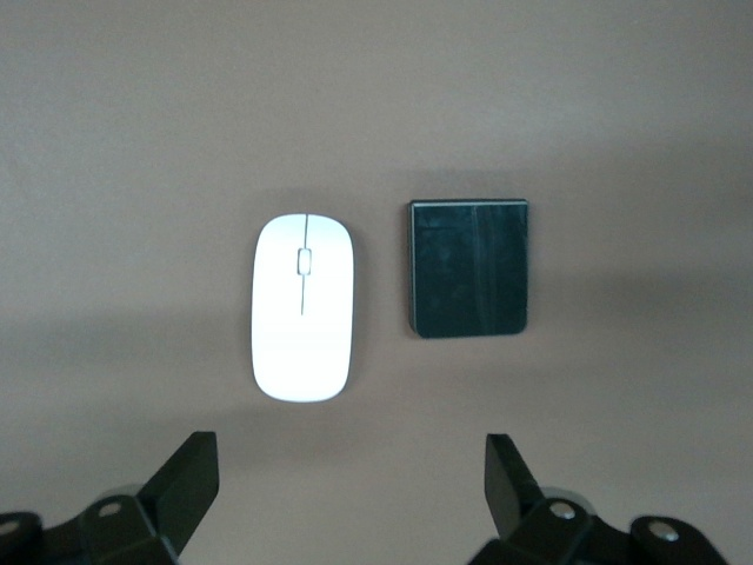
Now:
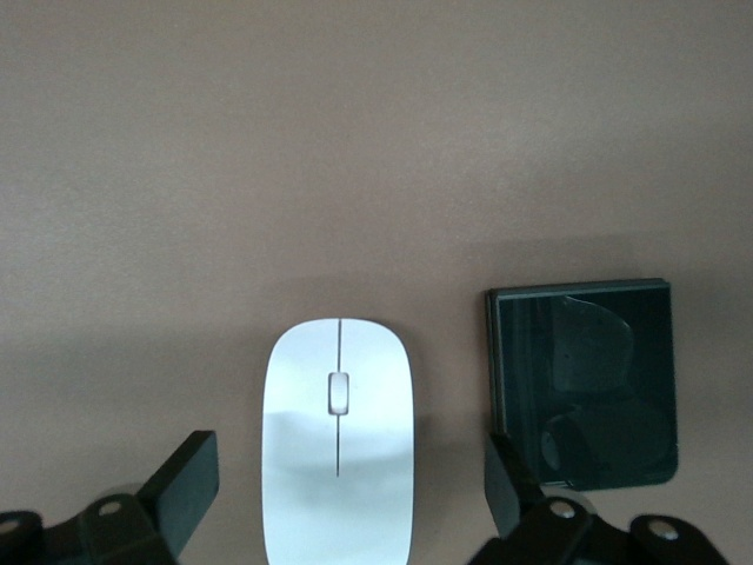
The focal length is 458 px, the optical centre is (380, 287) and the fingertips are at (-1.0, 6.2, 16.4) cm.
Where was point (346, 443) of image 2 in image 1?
[308, 294]
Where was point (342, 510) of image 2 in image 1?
[305, 339]
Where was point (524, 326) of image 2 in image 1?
[430, 225]
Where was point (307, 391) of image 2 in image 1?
[283, 260]
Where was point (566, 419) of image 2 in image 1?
[454, 291]
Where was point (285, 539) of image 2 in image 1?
[267, 359]
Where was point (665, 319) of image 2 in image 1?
[523, 226]
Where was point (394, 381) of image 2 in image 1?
[342, 256]
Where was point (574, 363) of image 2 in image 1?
[462, 252]
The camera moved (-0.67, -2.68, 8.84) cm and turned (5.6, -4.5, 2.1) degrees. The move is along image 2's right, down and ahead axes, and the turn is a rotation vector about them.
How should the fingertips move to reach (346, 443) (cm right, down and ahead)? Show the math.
Same point in image 1: (308, 294)
Lens distortion: small
With the camera's turn undone = (308, 294) rotated by (-5.6, 4.5, -2.1) degrees = (345, 341)
Parallax in y = 341 - 443 = -102 px
Pixels from centre = 341 - 287 = 54 px
Depth = (focal length · move down - pixels from centre · move ahead) / parallax = (458 · (-2.68) - 54 · 8.84) / (-102) = (-1227.44 - 477.36) / (-102) = -1704.8 / (-102) = 16.7 cm
Right of the camera = (x - centre x) · depth / focal length = (346 - 380) · 16.7 / 458 = -1.2 cm
Down from the camera = (y - centre y) · depth / focal length = (443 - 287) · 16.7 / 458 = 5.7 cm
From the fingertips = (right, down, depth) - fingertips = (-1.2, 5.7, 16.7) - (-1.0, 6.2, 16.4) = (-0.2, -0.5, 0.3) cm
Between the fingers? yes
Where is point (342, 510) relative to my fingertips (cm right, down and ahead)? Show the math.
Same point in image 1: (305, 339)
Lens distortion: small
With the camera's turn undone = (305, 339) rotated by (-5.6, 4.5, -2.1) degrees = (343, 386)
Parallax in y = 386 - 510 = -124 px
Pixels from centre = 386 - 287 = 99 px
Depth = (focal length · move down - pixels from centre · move ahead) / parallax = (458 · (-2.68) - 99 · 8.84) / (-124) = (-1227.44 - 875.16) / (-124) = -2102.6 / (-124) = 17.0 cm
Right of the camera = (x - centre x) · depth / focal length = (342 - 380) · 17.0 / 458 = -1.4 cm
Down from the camera = (y - centre y) · depth / focal length = (510 - 287) · 17.0 / 458 = 8.3 cm
From the fingertips = (right, down, depth) - fingertips = (-1.4, 8.3, 17.0) - (-1.0, 6.2, 16.4) = (-0.4, 2.1, 0.6) cm
Between the fingers? no
